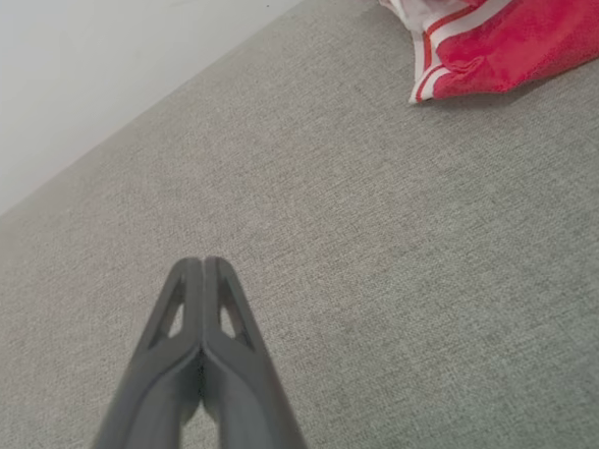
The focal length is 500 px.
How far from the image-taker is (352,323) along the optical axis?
188 mm

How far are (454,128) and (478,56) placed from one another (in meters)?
0.031

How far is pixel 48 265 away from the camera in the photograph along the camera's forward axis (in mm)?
297

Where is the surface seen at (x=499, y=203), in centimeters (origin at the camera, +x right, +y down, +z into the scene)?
(6.8, -0.8, 19.2)

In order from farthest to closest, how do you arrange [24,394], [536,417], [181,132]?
1. [181,132]
2. [24,394]
3. [536,417]

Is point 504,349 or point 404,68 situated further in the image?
point 404,68

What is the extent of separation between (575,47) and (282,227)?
13.1 centimetres

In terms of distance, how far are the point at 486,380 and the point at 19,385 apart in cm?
21.3

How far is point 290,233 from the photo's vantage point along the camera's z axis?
223 millimetres

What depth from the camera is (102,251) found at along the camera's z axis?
0.908 feet

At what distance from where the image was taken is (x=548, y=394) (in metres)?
0.155

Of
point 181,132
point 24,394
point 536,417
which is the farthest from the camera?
point 181,132

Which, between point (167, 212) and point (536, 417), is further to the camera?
point (167, 212)

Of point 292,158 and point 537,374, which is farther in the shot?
point 292,158

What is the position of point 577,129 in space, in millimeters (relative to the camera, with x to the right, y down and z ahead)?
(96, -34, 197)

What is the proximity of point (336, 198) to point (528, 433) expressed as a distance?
0.108 m

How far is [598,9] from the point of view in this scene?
8.08 inches

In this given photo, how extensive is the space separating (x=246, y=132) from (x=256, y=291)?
0.110 m

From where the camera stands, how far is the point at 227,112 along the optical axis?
1.031ft

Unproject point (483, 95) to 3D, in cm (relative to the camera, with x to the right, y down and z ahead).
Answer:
(7.5, -5.4, 22.5)

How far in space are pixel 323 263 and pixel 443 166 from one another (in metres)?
0.060

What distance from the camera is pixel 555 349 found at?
0.526ft

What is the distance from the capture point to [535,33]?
0.688 feet
